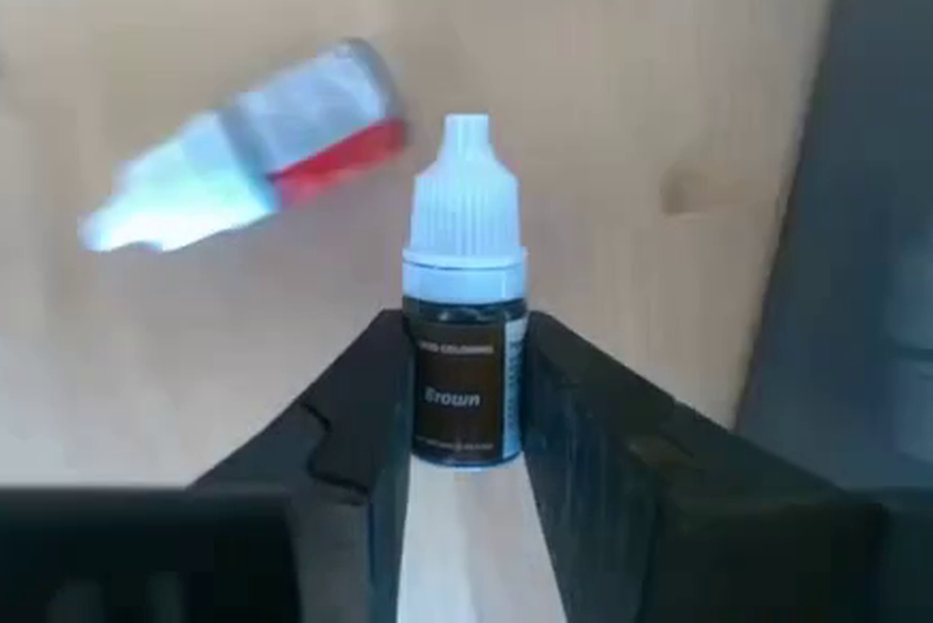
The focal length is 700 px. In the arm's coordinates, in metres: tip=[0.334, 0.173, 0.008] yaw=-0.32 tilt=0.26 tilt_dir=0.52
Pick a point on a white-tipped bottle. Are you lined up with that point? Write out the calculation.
White-tipped bottle: pixel (463, 255)
Spot straight below the gripper: (451, 354)
Offset right in the picture ≈ -0.002 m
Offset up in the picture ≈ 0.017 m
Picture right, in the arm's axes = (cos(yaw), sin(yaw)) = (cos(-0.32), sin(-0.32)) = (0.949, -0.315)
Picture up, in the arm's axes = (-sin(yaw), cos(yaw)) = (0.315, 0.949)
Move = offset right * picture right + offset up * picture up = -0.002 * (0.949, -0.315) + 0.017 * (0.315, 0.949) = (0.003, 0.017) m
Target = tip + move = (0.334, 0.173) + (0.003, 0.017) = (0.337, 0.190) m
Distance to move = sqrt(0.003^2 + 0.017^2) = 0.017 m
Lined up (within 0.02 m)? 0.017 < 0.02, so yes
